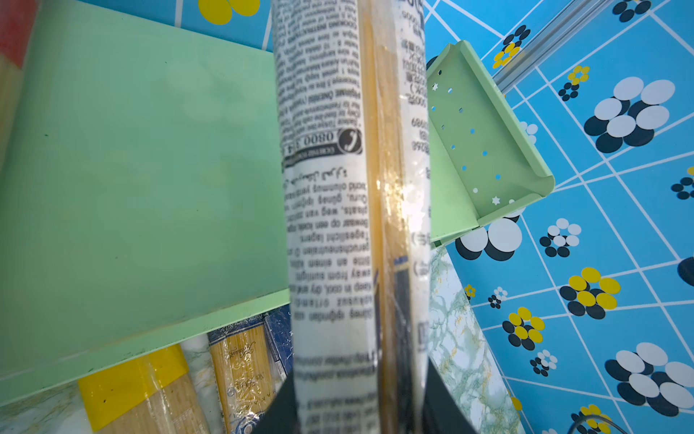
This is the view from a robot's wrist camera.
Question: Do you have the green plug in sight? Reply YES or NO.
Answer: NO

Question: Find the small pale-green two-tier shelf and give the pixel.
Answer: (131,169)

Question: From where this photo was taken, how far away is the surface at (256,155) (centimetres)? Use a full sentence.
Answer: Measured from the camera, the surface at (256,155) is 17.0 cm away.

